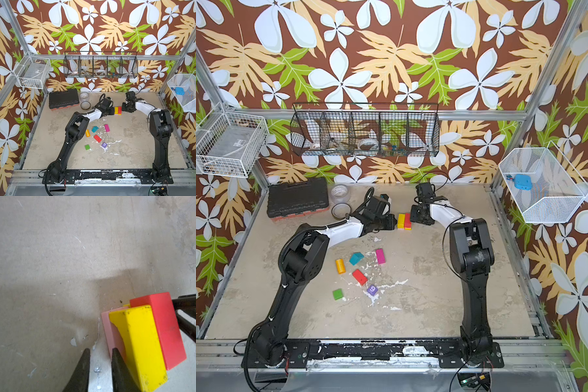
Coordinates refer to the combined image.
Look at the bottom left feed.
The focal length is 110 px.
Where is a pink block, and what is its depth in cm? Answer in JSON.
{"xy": [112, 331], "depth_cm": 10.9}
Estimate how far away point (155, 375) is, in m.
0.083
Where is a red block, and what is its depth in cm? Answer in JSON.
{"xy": [165, 330], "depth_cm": 9.8}
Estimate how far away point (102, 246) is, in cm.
14.5
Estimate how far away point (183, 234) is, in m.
0.246
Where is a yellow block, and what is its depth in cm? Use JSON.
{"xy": [143, 345], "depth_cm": 8.5}
